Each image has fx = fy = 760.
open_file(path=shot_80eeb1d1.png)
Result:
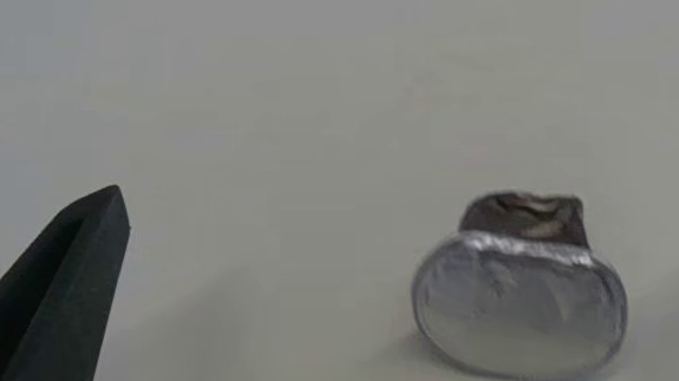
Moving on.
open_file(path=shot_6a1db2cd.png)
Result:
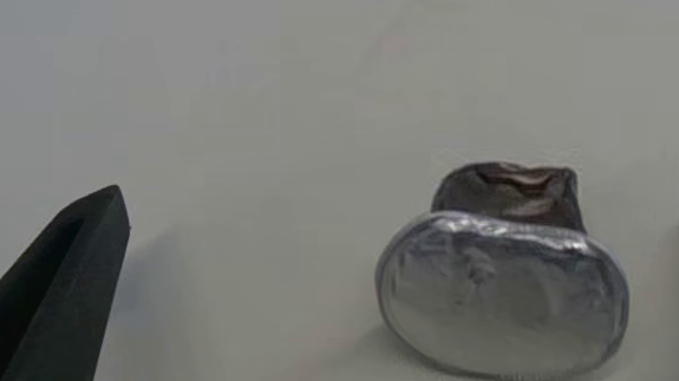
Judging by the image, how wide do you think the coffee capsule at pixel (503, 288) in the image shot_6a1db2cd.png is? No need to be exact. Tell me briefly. Approximately 34 millimeters.
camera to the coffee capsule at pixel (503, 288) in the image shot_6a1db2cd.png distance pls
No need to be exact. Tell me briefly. Roughly 106 millimeters from the viewpoint.
